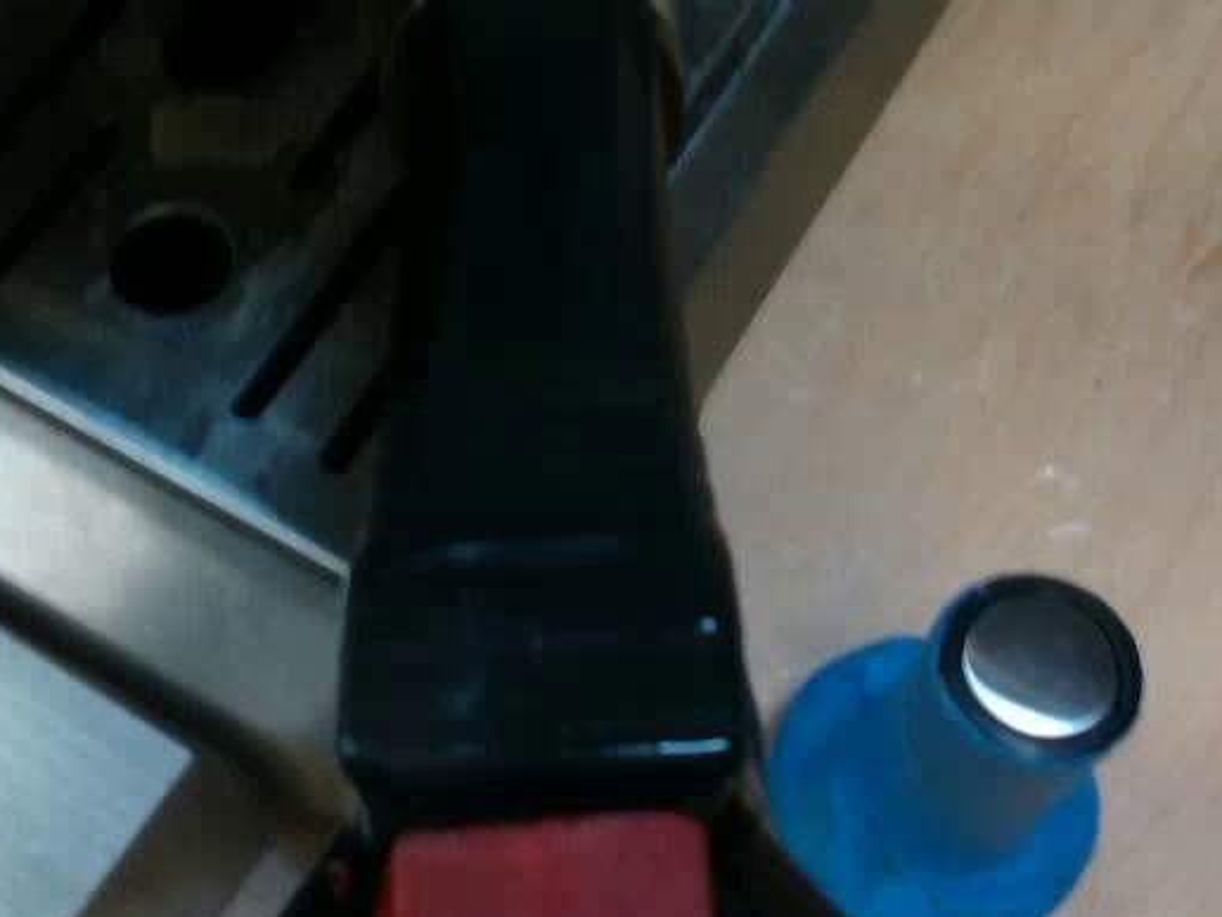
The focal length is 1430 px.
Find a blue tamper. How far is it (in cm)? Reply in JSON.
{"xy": [967, 757], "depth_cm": 17.8}
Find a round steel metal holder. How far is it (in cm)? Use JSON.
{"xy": [1040, 662], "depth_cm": 17.3}
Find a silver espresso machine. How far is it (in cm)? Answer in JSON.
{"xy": [162, 356], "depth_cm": 21.1}
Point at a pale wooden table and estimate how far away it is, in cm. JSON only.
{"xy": [991, 285], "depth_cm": 27.3}
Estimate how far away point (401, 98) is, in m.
0.125
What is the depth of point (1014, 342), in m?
0.268
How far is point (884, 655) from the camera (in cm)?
23.1
